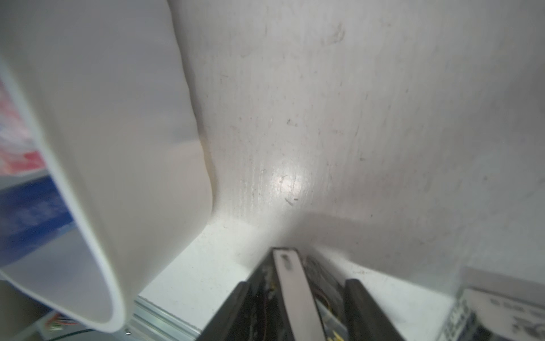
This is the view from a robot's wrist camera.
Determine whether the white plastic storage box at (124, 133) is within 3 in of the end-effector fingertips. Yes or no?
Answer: no
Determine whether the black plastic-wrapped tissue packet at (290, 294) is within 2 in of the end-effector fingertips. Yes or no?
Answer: yes
